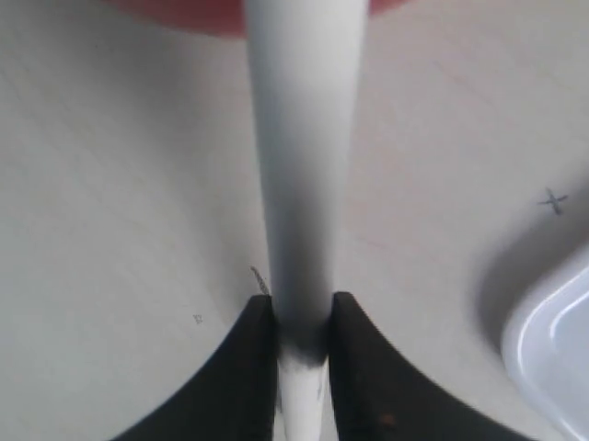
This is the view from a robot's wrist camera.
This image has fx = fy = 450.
What's nearer the camera in this picture, the spot at 33,390 or the spot at 138,97?
The spot at 138,97

Distance between the spot at 253,165 and the spot at 33,390 please
0.152 metres

does the spot at 466,235 exceed 0.3 metres in distance from the camera
True or false?
False

What's the straight distance from the spot at 466,235 over to the spot at 441,111?
0.043 metres

Say how much deeper the spot at 22,261 sits than the spot at 253,165.
0.028 metres

Find the distance between the spot at 22,261 and the spot at 259,297.
0.132 metres

Checking: how far is the spot at 259,297 from my camera right now?
0.113 metres

depth from camera for the spot at 441,111
0.148 metres

